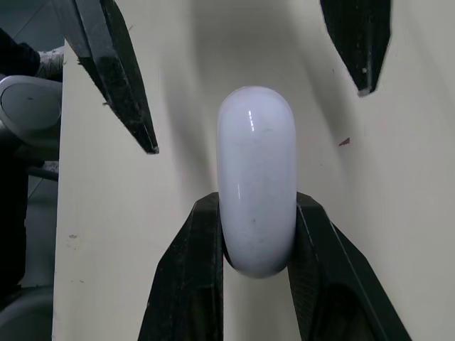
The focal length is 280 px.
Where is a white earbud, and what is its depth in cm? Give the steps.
Pixel: (257, 128)
Opposite edges: (257, 87), (257, 277)
Size in pixels = 277 - 87 = 190 px
Physical size ≈ 5.0 cm
Distance = focal length × physical size / size in pixels = 280 × 5.0 / 190 = 7.4 cm
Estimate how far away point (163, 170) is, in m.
0.177
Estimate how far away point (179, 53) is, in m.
0.196
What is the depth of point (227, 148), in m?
0.071
